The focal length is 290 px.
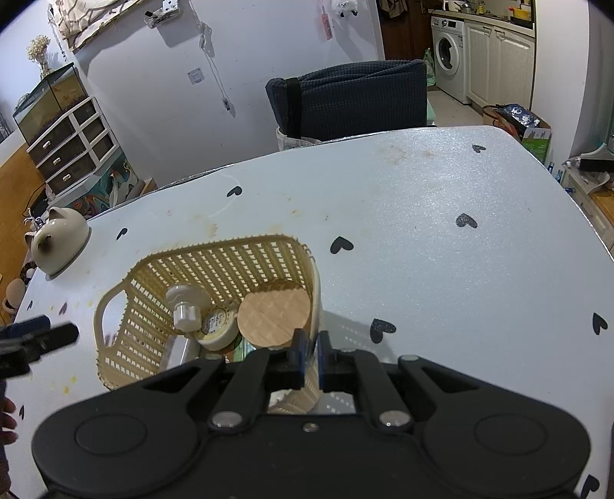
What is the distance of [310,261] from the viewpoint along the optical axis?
0.605 feet

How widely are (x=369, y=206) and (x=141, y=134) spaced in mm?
1137

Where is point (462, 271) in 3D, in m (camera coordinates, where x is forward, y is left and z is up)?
(0.276, -0.159, -0.005)

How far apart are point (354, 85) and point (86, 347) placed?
71.6 centimetres

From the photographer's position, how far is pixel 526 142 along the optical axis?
1144 mm

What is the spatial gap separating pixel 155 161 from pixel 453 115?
7.222 ft

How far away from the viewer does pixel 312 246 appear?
1.130 ft

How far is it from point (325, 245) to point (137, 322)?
0.229 m

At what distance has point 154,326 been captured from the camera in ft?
0.878

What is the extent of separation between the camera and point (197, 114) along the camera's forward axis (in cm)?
96.1

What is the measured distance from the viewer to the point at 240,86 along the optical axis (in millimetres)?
894

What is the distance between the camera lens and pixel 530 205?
30.6cm

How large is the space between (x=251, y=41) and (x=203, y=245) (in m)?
0.939

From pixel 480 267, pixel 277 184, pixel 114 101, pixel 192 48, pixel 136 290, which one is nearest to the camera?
pixel 136 290

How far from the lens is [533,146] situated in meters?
1.148

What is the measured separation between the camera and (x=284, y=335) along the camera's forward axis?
0.746 ft

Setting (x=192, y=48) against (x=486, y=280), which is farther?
(x=192, y=48)

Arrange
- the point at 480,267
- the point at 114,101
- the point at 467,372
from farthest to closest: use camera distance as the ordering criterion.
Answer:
the point at 114,101 > the point at 480,267 > the point at 467,372

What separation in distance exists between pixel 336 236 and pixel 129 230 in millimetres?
415

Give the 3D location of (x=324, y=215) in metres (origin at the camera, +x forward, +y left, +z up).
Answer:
(0.373, -0.015, 0.068)

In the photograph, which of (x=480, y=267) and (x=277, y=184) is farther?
(x=277, y=184)

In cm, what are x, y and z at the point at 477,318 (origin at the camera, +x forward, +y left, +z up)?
(24.1, -15.9, -5.0)

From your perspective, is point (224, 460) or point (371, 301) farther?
point (371, 301)
